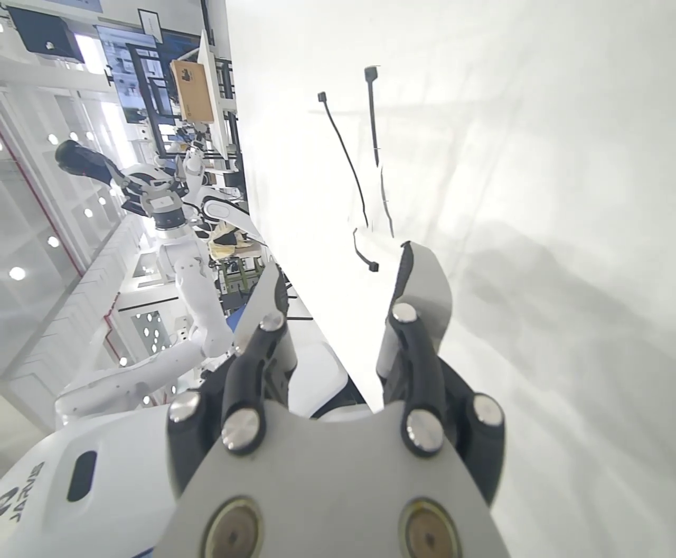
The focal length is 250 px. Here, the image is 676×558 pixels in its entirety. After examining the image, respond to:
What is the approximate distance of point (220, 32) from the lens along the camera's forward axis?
3.156 meters

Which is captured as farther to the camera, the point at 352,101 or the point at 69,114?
the point at 69,114

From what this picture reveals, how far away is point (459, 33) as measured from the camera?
0.110 meters

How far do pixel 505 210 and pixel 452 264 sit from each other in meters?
0.039

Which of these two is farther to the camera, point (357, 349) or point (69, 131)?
point (69, 131)

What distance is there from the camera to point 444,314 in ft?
0.287

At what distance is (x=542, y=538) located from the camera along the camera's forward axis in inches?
4.69

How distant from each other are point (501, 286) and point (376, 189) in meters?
0.110

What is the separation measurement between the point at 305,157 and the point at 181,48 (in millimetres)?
5235

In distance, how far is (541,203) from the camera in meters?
0.096

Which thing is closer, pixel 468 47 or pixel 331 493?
pixel 331 493

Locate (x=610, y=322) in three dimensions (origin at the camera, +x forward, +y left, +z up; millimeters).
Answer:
(85, -96, -20)

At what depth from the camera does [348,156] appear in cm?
20.7

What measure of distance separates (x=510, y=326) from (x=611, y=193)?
65mm

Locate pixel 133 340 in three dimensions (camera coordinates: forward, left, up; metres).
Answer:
(4.660, 4.153, -1.455)

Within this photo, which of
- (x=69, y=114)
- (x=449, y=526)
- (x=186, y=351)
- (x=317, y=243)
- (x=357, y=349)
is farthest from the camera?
(x=69, y=114)

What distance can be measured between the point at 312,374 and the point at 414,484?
535 mm

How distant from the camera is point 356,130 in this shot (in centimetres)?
19.2

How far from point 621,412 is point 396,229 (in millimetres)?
133

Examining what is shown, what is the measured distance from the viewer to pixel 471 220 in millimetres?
122

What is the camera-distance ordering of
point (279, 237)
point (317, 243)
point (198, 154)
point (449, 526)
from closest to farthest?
1. point (449, 526)
2. point (317, 243)
3. point (279, 237)
4. point (198, 154)

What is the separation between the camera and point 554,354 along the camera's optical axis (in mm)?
102

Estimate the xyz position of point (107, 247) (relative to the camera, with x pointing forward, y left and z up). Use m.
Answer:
(4.524, 4.549, 0.377)
